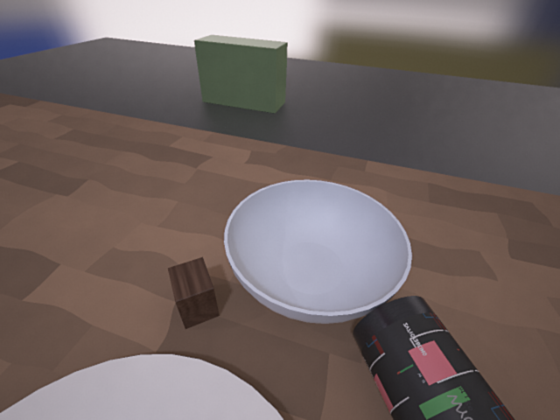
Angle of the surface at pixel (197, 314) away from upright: 0°
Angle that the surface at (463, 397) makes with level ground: 6°
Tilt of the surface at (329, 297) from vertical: 81°
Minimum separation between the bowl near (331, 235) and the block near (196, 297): 0.020 metres
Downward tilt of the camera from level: 40°
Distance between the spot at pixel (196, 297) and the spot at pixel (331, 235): 0.177 metres
